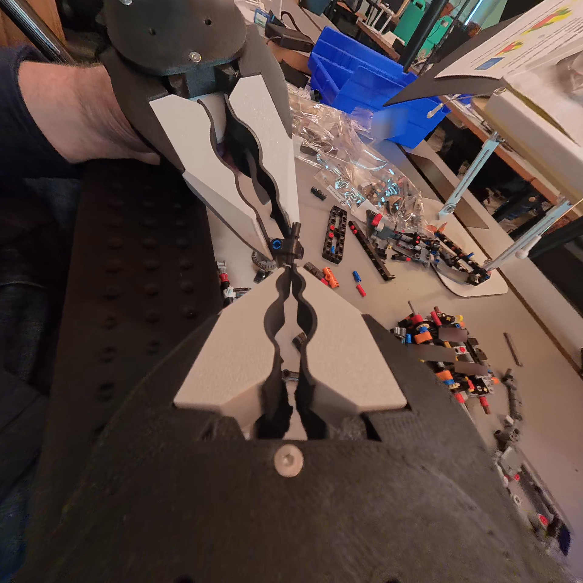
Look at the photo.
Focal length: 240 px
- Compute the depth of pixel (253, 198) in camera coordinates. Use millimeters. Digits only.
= 309
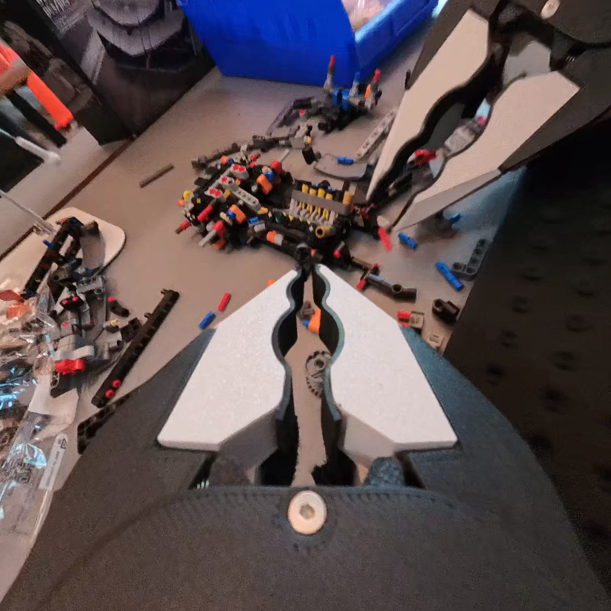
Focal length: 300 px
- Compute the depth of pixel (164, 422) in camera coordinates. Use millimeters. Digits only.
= 68
